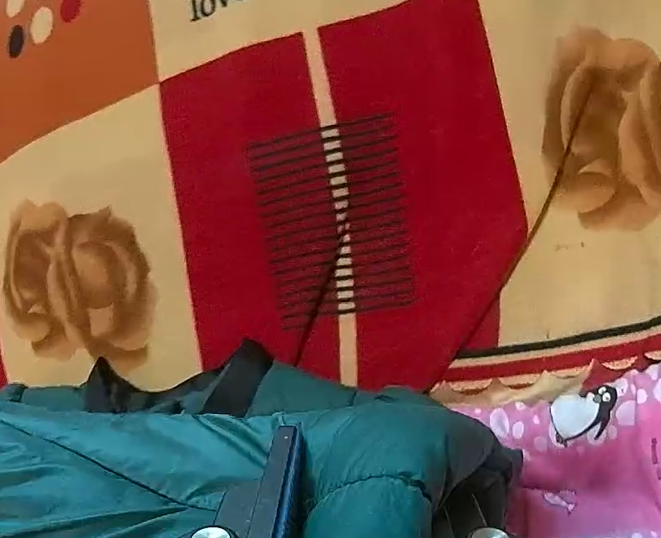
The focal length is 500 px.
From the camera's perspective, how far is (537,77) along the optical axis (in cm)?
31.6

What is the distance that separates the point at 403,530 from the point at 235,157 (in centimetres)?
33.2

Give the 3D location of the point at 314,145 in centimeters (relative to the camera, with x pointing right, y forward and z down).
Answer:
(-1.2, 36.0, -9.0)

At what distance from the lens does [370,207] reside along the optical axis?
0.354m

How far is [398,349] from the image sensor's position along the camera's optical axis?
0.351 meters

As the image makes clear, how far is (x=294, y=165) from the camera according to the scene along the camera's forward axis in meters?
0.364

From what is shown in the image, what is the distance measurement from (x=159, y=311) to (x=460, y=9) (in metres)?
0.330

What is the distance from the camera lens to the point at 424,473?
0.095 meters

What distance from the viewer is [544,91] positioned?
317mm

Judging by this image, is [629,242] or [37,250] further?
[37,250]

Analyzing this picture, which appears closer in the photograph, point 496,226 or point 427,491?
point 427,491

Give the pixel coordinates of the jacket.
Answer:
(138, 462)

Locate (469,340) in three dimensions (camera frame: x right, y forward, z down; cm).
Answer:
(9.6, 33.8, 4.8)

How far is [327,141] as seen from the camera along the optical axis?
0.358 meters

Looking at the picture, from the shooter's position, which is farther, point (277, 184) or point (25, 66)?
point (25, 66)

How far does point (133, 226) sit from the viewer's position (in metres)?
0.401

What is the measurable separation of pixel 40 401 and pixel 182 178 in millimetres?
240
